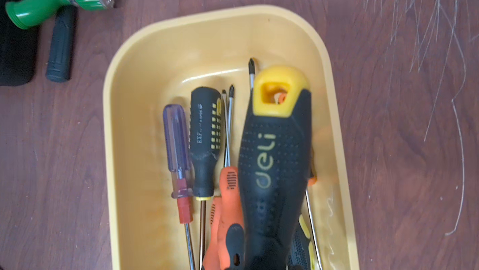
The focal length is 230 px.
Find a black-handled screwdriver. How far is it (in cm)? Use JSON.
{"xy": [275, 140], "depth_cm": 8.4}
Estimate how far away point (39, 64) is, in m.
0.239
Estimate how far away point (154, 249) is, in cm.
18.6
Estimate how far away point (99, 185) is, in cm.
22.7
